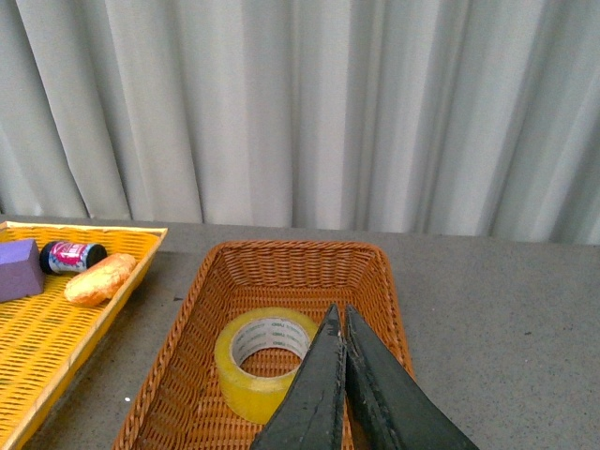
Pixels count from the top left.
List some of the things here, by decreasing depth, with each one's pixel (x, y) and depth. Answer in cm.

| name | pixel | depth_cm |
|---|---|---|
| white curtain | [482, 117] | 58.1 |
| black cylindrical bottle | [56, 257] | 53.6 |
| purple box | [21, 273] | 50.1 |
| orange bread roll | [89, 288] | 47.2 |
| yellow plastic tray | [45, 338] | 45.2 |
| brown wicker basket | [180, 403] | 35.2 |
| yellow tape roll | [255, 398] | 32.9 |

